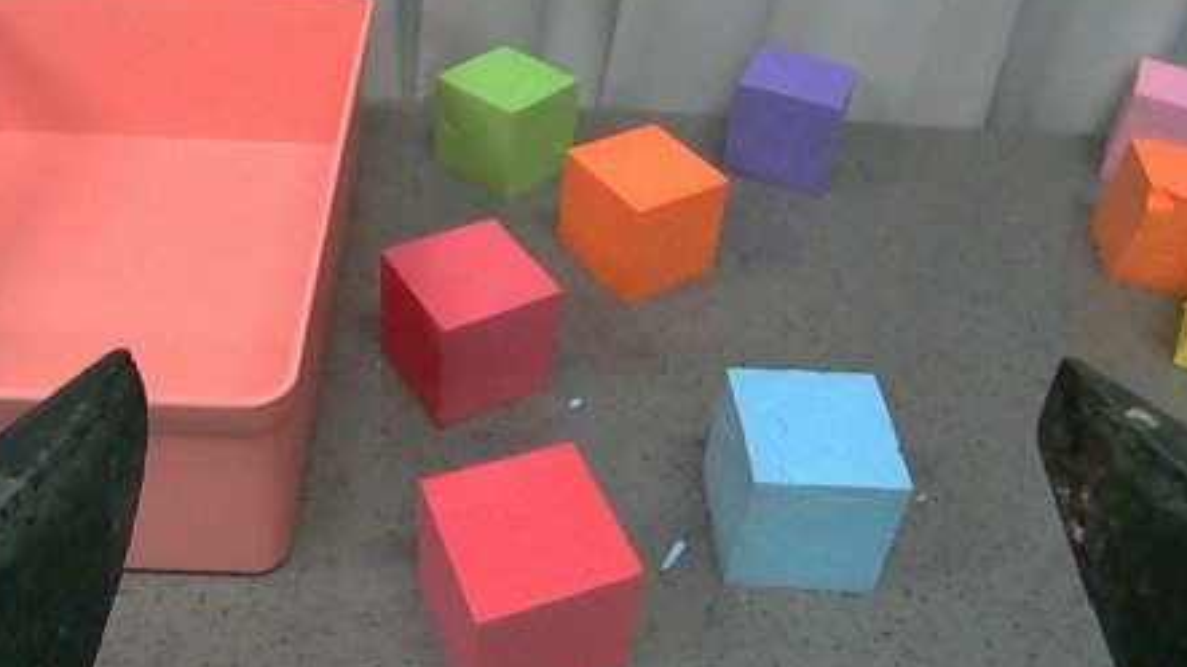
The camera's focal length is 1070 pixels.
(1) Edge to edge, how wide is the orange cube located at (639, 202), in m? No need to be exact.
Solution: 0.09 meters.
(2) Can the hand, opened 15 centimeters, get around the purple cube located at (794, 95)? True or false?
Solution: True.
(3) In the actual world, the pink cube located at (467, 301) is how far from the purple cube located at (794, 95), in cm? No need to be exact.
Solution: 28 centimeters.
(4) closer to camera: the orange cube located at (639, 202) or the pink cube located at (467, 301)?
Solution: The pink cube.
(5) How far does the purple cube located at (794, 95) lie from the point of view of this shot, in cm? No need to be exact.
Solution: 64 centimeters.
